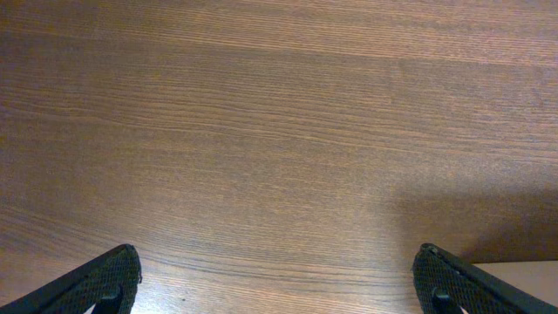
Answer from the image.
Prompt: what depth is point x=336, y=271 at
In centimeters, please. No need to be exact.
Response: 32

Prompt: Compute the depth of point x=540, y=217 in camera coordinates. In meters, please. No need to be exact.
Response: 0.30

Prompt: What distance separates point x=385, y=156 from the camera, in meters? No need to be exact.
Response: 0.32

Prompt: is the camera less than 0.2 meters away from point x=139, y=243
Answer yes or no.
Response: no

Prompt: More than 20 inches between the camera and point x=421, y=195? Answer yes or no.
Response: no

